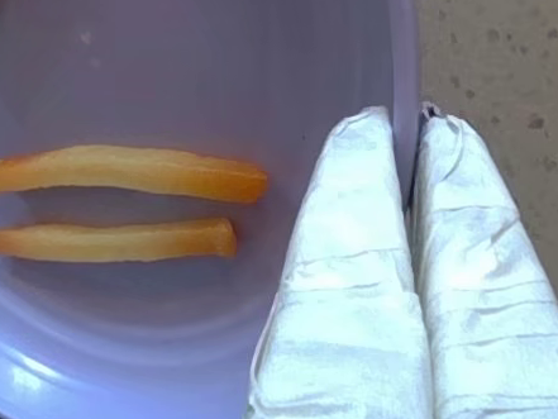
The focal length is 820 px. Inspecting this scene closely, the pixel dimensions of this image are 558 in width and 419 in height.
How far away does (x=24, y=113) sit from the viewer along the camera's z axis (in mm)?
204

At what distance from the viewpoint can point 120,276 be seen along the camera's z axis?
0.203m

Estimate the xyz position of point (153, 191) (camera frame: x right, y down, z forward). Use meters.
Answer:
(-0.029, -0.004, 0.190)

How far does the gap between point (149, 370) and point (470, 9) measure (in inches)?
4.77

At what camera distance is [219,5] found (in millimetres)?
166

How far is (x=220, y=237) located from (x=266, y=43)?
4.4cm

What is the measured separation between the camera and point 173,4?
17.3 cm

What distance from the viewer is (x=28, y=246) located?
0.202 meters

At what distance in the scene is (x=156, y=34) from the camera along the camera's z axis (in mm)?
178

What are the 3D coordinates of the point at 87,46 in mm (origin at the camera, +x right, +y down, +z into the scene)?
(-44, -38, 188)

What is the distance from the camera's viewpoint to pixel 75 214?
20.5cm

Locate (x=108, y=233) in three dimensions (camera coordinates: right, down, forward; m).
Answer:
(-0.039, 0.005, 0.192)

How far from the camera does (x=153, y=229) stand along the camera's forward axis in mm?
186

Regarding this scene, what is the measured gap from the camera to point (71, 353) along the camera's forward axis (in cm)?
20.8
